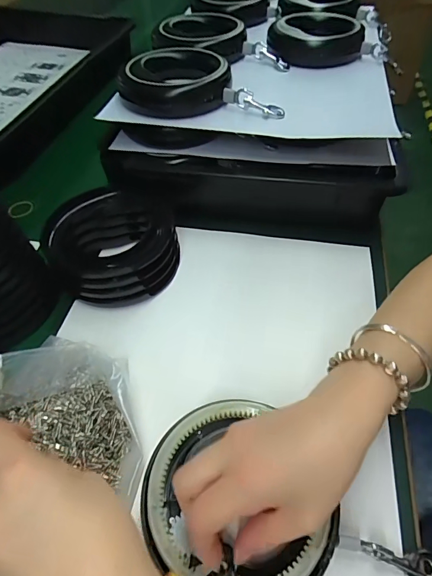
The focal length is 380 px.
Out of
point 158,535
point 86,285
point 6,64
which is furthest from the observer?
point 6,64

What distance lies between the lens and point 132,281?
14.42 inches

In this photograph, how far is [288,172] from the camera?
1.394 ft

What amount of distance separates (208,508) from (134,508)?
3.20 inches

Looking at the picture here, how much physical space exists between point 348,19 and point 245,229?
0.363 metres

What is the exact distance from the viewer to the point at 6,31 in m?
0.850

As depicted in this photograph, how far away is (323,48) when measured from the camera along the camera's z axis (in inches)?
19.45

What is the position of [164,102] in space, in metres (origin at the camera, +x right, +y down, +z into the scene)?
(-0.055, -0.200, 0.406)

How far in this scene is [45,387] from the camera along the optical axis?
0.320m

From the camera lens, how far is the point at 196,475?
22.3 centimetres

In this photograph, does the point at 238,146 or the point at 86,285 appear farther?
the point at 238,146

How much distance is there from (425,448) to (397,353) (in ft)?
0.624

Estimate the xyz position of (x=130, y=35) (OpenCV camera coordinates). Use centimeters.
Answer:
(-19.2, -56.8, 85.0)

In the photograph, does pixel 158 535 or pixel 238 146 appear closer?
pixel 158 535

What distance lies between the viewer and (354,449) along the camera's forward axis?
22.0 cm

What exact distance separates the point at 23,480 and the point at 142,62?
44.9 cm

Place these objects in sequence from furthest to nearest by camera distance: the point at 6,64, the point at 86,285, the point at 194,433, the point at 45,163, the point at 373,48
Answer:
the point at 6,64 > the point at 45,163 > the point at 373,48 > the point at 86,285 > the point at 194,433

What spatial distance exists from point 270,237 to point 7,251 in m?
0.282

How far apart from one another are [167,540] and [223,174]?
0.338 metres

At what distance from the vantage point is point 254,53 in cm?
51.8

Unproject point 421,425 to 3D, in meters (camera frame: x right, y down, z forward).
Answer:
(0.219, 0.147, 0.405)

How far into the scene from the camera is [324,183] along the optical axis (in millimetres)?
404

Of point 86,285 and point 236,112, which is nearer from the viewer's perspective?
point 86,285
